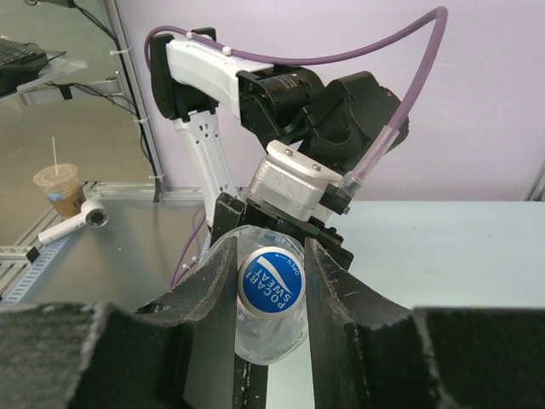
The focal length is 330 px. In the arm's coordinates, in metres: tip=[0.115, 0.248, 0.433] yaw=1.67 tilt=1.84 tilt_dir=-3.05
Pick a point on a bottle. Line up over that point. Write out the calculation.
Bottle: pixel (271, 307)
Where the gripper would land: (273, 244)
Gap right in the image ≈ -0.001 m
Gap up in the image ≈ -0.021 m
Image right, in the arm's axes = (cos(yaw), sin(yaw)) = (cos(1.67), sin(1.67)) = (-0.099, 0.995)
Image up, in the arm's axes = (-sin(yaw), cos(yaw)) = (-0.995, -0.099)
Move = gap right × image right + gap up × image up = -0.001 × (-0.099, 0.995) + (-0.021) × (-0.995, -0.099) = (0.021, 0.001) m
Goal = tip + move = (0.115, 0.248) + (0.021, 0.001) = (0.136, 0.249) m
Distance to move = √(0.021² + 0.001²) = 0.021 m
Lined up to begin with (within 0.02 m)? 0.021 ≥ 0.02, so no
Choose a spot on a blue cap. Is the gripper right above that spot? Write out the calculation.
Blue cap: pixel (271, 273)
Where the gripper would land: (273, 244)
Gap right in the image ≈ 0.000 m
Gap up in the image ≈ -0.012 m
Image right, in the arm's axes = (cos(yaw), sin(yaw)) = (cos(1.67), sin(1.67)) = (-0.099, 0.995)
Image up, in the arm's axes = (-sin(yaw), cos(yaw)) = (-0.995, -0.099)
Move = gap right × image right + gap up × image up = 0.000 × (-0.099, 0.995) + (-0.012) × (-0.995, -0.099) = (0.012, 0.001) m
Goal = tip + move = (0.115, 0.248) + (0.012, 0.001) = (0.127, 0.249) m
Distance to move = √(0.012² + 0.001²) = 0.012 m
Lined up (within 0.02 m)? 0.012 < 0.02, so yes
